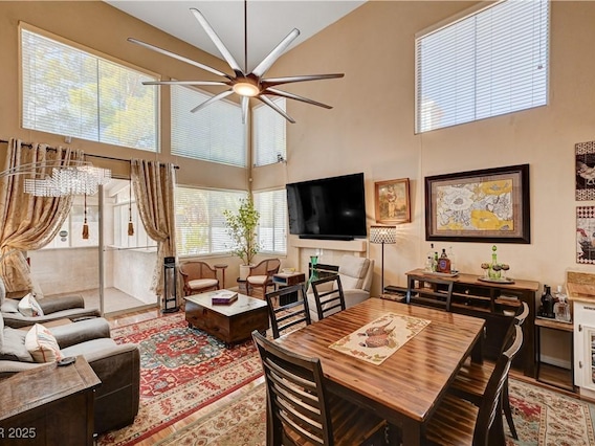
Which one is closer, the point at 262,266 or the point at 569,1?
the point at 569,1

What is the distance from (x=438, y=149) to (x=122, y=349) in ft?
13.2

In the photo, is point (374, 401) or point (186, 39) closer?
point (374, 401)

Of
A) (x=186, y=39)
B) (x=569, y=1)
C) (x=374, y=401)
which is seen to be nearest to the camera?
(x=374, y=401)

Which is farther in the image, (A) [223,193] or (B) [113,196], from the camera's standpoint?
(A) [223,193]

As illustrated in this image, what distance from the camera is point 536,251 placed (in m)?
2.84

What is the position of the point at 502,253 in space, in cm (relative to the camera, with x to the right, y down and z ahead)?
(240, 36, 308)

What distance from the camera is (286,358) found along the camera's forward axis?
3.72 feet

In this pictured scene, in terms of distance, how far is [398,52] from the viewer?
405 cm

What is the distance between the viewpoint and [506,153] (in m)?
3.05

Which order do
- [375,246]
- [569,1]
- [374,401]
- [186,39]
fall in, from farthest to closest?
1. [186,39]
2. [375,246]
3. [569,1]
4. [374,401]

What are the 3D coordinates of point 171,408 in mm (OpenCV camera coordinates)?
(-1027, 1527, 2320)

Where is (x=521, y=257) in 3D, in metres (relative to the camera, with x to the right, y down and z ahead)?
(2.51, 0.38, 2.94)

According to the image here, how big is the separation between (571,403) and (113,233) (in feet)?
20.7

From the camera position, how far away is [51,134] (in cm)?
422

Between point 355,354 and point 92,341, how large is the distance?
2472 mm

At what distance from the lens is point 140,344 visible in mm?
3529

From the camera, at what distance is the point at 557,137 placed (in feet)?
8.94

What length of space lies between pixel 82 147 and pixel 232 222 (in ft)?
9.03

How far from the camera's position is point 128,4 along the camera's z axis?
15.3 feet

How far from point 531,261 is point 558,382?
1170 mm

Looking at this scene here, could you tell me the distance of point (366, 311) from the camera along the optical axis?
2.27 metres

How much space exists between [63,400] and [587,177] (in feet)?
14.4
